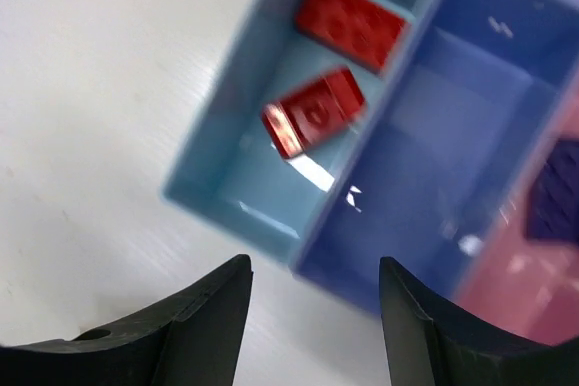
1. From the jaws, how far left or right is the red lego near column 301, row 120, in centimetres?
left by 1.1
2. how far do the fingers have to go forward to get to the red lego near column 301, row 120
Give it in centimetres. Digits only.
10.9
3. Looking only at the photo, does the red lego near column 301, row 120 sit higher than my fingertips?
yes
